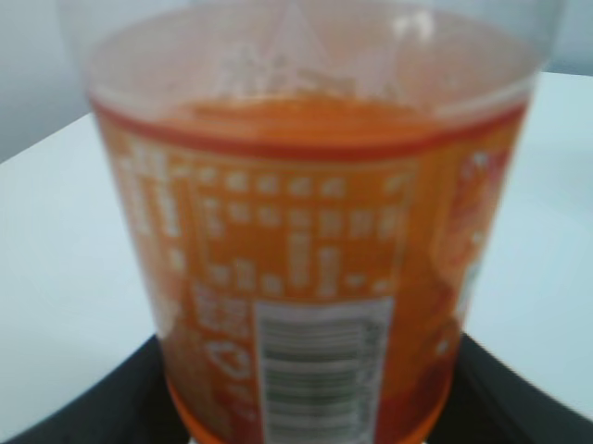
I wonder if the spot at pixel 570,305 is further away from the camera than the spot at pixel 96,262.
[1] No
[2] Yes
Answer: 1
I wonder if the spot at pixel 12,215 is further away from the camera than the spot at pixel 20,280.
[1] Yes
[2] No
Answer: 1
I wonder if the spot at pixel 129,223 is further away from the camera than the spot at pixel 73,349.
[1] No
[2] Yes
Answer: 2
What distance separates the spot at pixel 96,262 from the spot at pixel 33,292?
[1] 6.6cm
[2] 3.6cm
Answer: 2
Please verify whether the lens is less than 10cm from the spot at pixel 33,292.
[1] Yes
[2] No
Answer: 2
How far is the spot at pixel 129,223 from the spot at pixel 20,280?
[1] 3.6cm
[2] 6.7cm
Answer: 2
